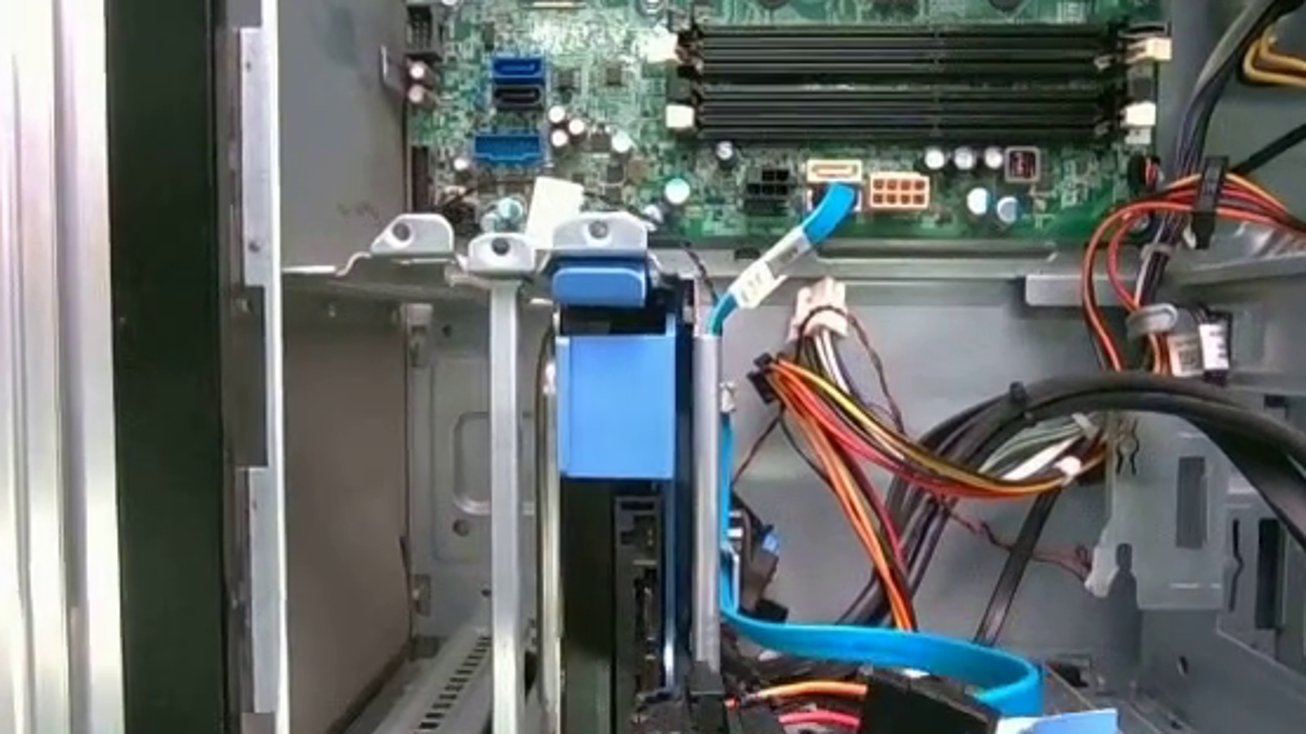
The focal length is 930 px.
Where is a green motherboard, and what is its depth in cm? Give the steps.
Position in the image: (702, 15)
Opposite edges: (408, 27), (1161, 27)
Apparent span = 1161 − 408 = 753 px
Real span ≈ 24.3 cm
Depth = focal length × real span / apparent span = 930 × 24.3 / 753 = 30.0 cm
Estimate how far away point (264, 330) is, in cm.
16.5
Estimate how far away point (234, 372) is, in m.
0.162
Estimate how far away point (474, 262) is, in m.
0.171
